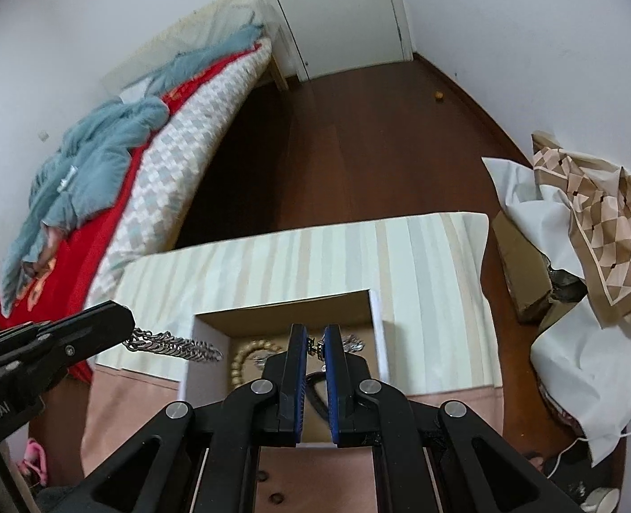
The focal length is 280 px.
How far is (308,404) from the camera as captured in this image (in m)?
0.241

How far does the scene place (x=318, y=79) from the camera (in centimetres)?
185.9

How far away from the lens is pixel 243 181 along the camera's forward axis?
1.279m

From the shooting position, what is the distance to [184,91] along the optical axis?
1.018 m

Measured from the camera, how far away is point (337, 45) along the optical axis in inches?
65.05

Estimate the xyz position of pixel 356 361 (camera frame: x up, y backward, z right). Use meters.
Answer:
(-0.039, -0.098, 0.015)

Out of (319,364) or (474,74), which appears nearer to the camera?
(319,364)

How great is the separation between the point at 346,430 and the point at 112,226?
0.647m

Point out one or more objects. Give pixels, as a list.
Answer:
- metal chain (174,345)

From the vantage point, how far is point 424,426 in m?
0.066

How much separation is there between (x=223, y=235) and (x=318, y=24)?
1.720m

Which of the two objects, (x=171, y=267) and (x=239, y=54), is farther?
(x=239, y=54)

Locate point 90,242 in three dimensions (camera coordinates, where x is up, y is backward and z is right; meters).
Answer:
(0.034, -0.469, -0.507)

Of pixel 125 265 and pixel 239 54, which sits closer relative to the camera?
pixel 125 265

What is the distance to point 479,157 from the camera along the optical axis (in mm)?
959

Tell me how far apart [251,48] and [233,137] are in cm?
60.2

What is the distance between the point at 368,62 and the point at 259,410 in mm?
2362

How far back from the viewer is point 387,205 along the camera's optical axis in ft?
3.132
